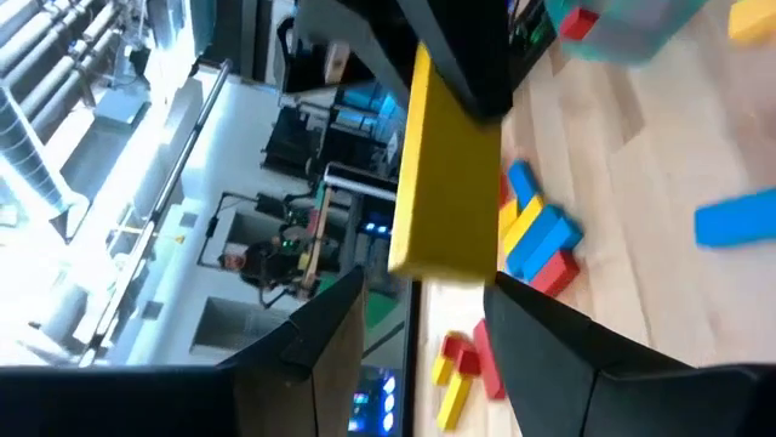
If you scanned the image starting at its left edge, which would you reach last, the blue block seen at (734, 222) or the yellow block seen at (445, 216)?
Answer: The blue block
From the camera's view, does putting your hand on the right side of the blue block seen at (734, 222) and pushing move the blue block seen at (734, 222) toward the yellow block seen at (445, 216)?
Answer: Yes
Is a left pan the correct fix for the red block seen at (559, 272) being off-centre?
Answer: No
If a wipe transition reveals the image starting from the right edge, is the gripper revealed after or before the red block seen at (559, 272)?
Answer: After
